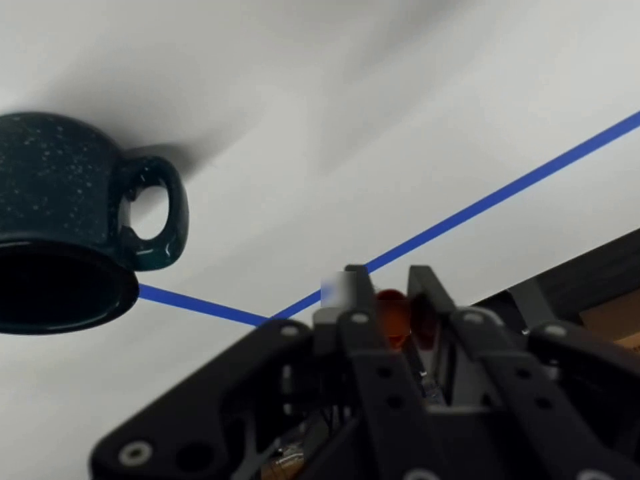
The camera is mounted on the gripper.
Looking through the camera, pixel (x=193, y=52) is about 268 millimetres away.
As far as I can tell, the mug at (x=36, y=191) is 243 millimetres from the camera.
The camera is separated from pixel (x=91, y=241) by 245 millimetres.
As the crow flies, the mug at (x=36, y=191) to pixel (x=131, y=87) is 80 millimetres.
